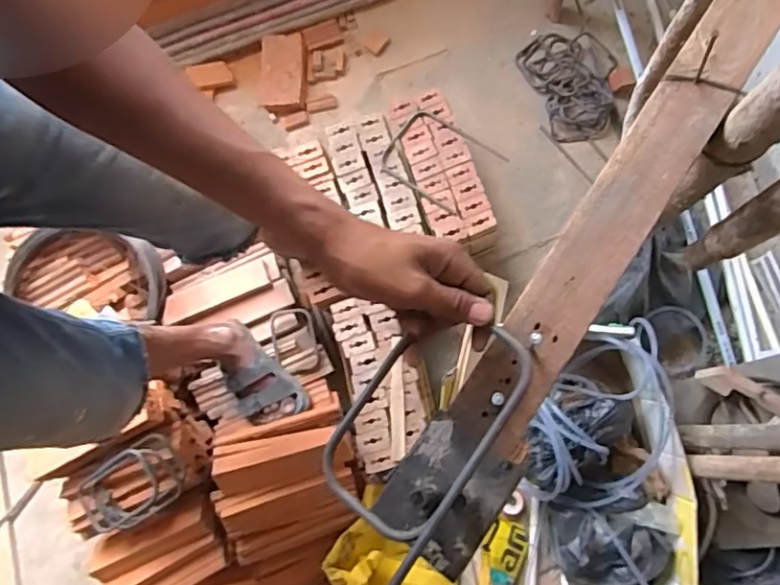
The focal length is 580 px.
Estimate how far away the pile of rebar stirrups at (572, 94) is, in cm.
149.3
